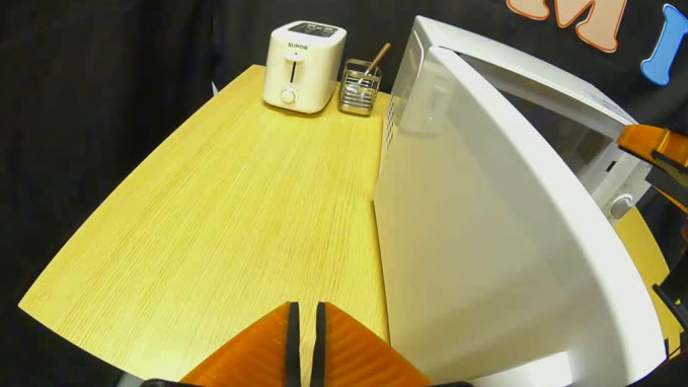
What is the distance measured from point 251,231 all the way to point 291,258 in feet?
0.202

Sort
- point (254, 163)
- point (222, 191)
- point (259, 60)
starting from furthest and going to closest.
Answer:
point (259, 60) → point (254, 163) → point (222, 191)

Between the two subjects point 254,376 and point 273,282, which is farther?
point 273,282

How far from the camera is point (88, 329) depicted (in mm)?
213

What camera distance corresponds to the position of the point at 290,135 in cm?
55.4

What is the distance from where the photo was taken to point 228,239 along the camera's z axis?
1.156 feet

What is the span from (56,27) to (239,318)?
0.500 metres

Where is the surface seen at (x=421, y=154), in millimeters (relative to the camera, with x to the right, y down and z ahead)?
(74, -41, 299)

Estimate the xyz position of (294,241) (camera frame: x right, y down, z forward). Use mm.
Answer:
(-58, 65, 378)

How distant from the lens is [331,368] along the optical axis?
0.094 m

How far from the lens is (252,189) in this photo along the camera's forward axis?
1.394ft

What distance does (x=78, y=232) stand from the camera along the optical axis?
0.286 metres

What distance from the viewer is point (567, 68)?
0.620m

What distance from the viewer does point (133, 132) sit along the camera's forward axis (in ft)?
1.745

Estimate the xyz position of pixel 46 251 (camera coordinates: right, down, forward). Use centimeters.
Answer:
(-49.0, 12.6, 36.2)

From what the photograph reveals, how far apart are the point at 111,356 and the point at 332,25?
2.790 feet

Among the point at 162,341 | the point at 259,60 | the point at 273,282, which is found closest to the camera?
the point at 162,341

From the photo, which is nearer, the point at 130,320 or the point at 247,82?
the point at 130,320

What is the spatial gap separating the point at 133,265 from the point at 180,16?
2.094 ft

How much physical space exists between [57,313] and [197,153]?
33.0 centimetres

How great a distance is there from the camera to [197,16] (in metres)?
0.622

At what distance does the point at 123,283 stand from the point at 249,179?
23.6 centimetres
